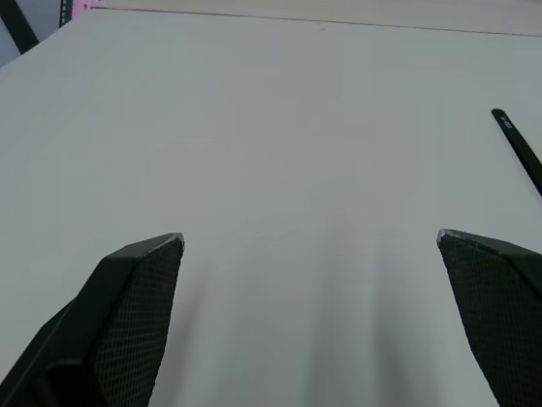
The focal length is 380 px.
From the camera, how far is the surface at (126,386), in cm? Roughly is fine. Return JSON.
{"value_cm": 7}
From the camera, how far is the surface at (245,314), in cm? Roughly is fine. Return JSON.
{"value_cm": 14}
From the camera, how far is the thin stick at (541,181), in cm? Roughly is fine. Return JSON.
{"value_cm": 19}
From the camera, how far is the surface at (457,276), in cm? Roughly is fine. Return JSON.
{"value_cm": 9}
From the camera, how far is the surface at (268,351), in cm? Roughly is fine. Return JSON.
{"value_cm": 13}
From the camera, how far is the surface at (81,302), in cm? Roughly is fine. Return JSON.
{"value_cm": 6}
